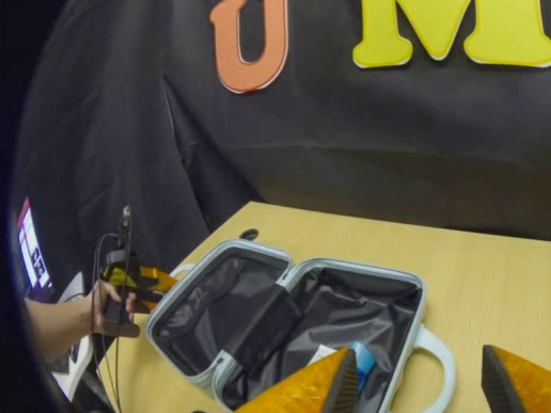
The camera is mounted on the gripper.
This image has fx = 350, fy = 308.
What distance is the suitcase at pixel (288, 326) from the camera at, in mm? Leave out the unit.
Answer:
488
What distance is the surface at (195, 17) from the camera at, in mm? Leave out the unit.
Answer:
674
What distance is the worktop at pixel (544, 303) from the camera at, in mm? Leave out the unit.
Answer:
402
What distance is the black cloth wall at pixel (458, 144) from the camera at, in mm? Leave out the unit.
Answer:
566
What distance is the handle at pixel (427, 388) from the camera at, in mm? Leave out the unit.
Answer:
364
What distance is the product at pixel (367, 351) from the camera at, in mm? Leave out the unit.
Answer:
400
